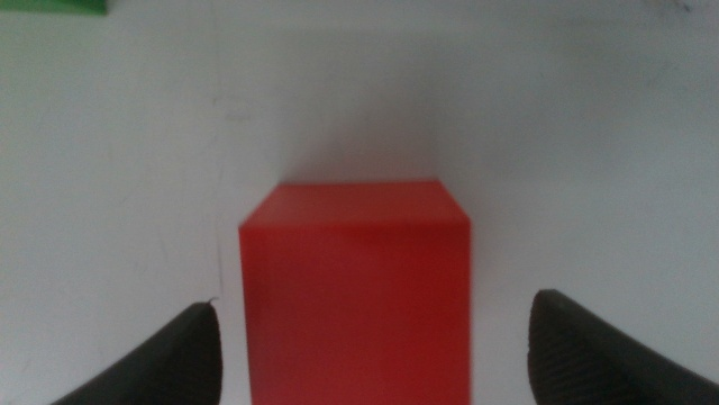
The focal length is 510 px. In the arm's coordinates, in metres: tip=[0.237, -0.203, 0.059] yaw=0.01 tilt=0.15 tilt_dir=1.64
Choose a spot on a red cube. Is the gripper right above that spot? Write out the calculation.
Red cube: pixel (354, 294)
Spot straight below the gripper: (381, 327)
Offset right in the picture ≈ -0.006 m
Offset up in the picture ≈ 0.009 m
Picture right, in the arm's axes = (cos(yaw), sin(yaw)) = (cos(0.01), sin(0.01)) = (1.000, 0.010)
Picture up, in the arm's axes = (-sin(yaw), cos(yaw)) = (-0.010, 1.000)
Move = offset right · picture right + offset up · picture up = -0.006 · (1.000, 0.010) + 0.009 · (-0.010, 1.000) = (-0.006, 0.009) m
New position = tip + move = (0.237, -0.203) + (-0.006, 0.009) = (0.231, -0.194) m
Length of the move = √((-0.006)² + 0.009²) = 0.011 m
Lined up (within 0.02 m)? 0.011 < 0.02, so yes
